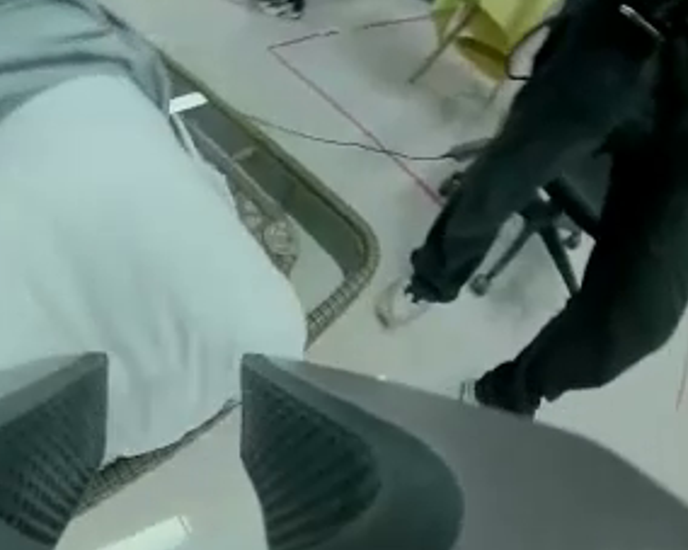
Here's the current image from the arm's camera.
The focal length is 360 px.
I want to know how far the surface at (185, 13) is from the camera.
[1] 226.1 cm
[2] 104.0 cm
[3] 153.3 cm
3
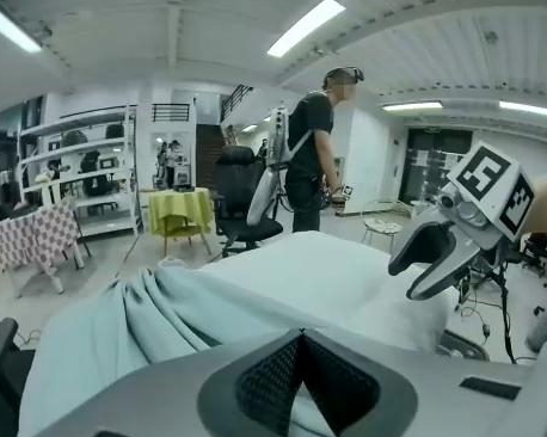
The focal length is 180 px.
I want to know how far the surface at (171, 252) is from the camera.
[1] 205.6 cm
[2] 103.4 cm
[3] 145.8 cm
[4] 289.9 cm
1
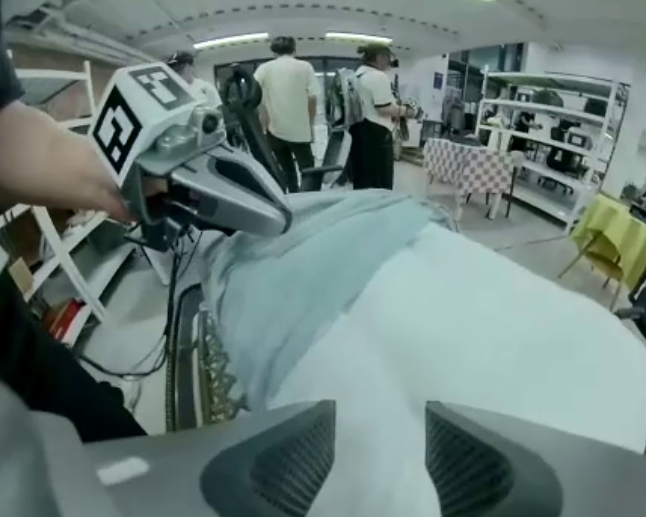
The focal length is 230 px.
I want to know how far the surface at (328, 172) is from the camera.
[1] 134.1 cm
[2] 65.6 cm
1
